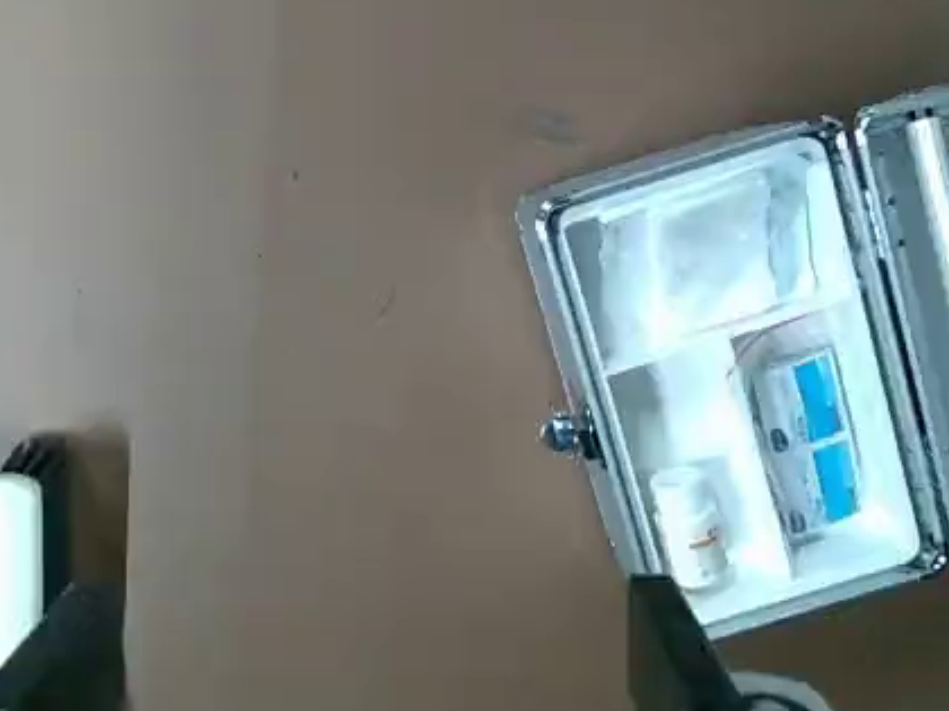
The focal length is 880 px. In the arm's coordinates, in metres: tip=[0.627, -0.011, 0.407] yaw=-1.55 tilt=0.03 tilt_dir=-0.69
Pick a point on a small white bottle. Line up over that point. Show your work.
Small white bottle: pixel (690, 522)
Going straight down, the gripper lands at: (407, 305)
Gap right in the image ≈ 0.150 m
Gap up in the image ≈ -0.105 m
Image right, in the arm's axes = (cos(yaw), sin(yaw)) = (cos(-1.55), sin(-1.55)) = (0.021, -1.000)
Image up, in the arm's axes = (-sin(yaw), cos(yaw)) = (1.000, 0.021)
Move = gap right × image right + gap up × image up = 0.150 × (0.021, -1.000) + (-0.105) × (1.000, 0.021) = (-0.102, -0.152) m
Goal = tip + move = (0.627, -0.011) + (-0.102, -0.152) = (0.525, -0.163) m
Distance to move = √((-0.102)² + (-0.152)²) = 0.183 m
Lined up before the move (within 0.02 m)? 0.183 ≥ 0.02, so no
